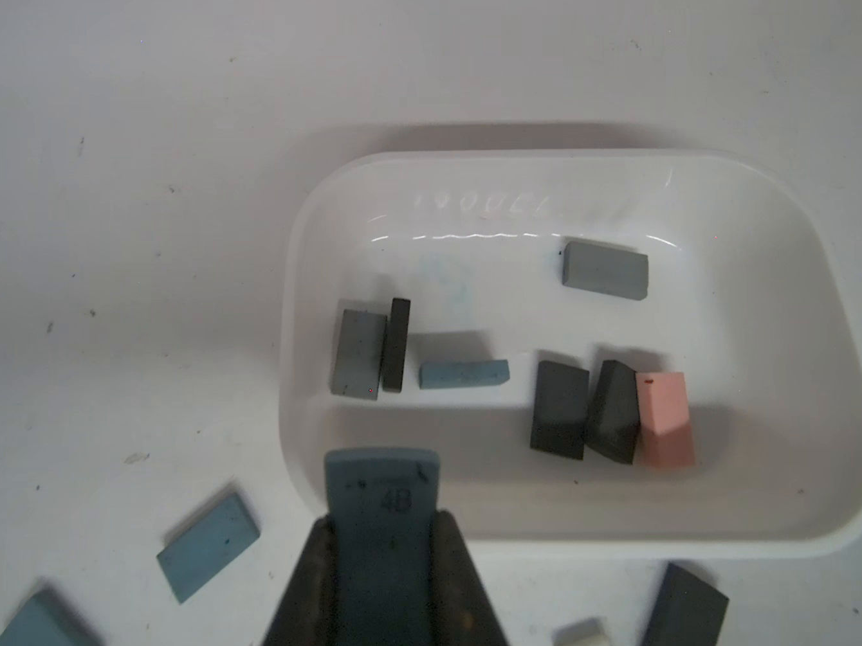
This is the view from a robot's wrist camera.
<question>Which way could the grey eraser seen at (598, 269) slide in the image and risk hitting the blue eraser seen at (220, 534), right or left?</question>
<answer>Left.</answer>
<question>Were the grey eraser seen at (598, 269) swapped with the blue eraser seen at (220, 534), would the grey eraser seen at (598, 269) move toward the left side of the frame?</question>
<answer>Yes.</answer>
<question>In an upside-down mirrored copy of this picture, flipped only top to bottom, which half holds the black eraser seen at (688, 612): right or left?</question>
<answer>Right.</answer>
